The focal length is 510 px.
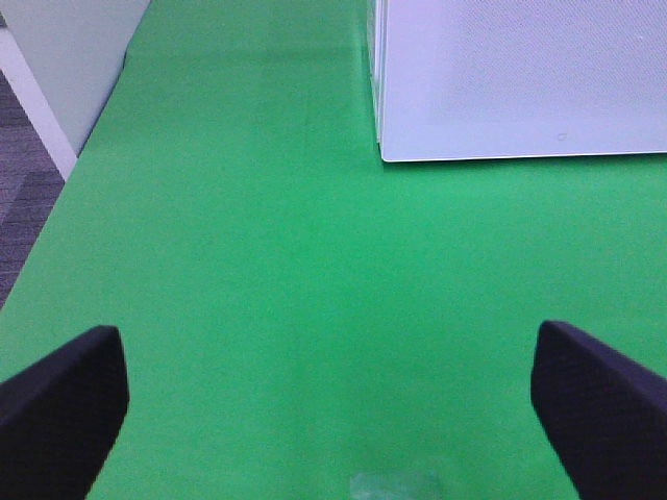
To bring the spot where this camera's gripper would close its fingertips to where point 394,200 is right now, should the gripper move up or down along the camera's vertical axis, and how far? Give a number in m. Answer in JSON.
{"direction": "up", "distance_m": 0.058}

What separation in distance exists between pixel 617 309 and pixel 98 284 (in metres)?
0.437

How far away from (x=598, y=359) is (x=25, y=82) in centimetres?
62.0

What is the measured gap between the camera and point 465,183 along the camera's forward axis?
51.7cm

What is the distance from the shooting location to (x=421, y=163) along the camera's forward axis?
0.547 m

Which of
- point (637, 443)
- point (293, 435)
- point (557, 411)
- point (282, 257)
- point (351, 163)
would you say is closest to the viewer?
point (637, 443)

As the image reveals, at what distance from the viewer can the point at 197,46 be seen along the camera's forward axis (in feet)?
2.525

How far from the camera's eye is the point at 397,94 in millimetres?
467

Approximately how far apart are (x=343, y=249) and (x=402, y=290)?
70 millimetres

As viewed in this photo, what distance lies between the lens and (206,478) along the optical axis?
0.341 metres

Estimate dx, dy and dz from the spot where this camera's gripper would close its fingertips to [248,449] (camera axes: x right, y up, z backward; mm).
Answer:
(-56, -119, -231)

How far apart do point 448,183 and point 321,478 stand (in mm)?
304

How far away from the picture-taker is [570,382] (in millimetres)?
106

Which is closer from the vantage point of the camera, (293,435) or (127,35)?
(293,435)

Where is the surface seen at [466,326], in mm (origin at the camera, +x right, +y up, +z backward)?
(106, -78, -407)

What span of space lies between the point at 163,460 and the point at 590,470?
32.0 cm

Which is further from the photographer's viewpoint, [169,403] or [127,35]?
[127,35]

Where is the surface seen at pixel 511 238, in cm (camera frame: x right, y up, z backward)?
(16.2, -1.0, -46.4)

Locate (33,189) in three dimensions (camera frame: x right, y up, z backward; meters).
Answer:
(-1.079, 0.139, -1.883)

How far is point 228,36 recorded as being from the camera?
0.782 metres

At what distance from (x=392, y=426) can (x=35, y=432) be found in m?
0.302

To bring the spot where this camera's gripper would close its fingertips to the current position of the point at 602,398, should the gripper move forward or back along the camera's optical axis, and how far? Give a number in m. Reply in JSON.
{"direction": "back", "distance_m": 0.026}

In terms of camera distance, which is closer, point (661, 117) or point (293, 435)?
point (293, 435)

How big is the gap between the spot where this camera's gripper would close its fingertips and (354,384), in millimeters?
272

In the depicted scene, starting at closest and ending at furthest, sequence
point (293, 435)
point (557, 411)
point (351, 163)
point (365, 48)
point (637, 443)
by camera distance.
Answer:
1. point (637, 443)
2. point (557, 411)
3. point (293, 435)
4. point (351, 163)
5. point (365, 48)

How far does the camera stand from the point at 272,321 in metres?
0.423

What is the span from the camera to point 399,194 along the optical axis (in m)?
0.516
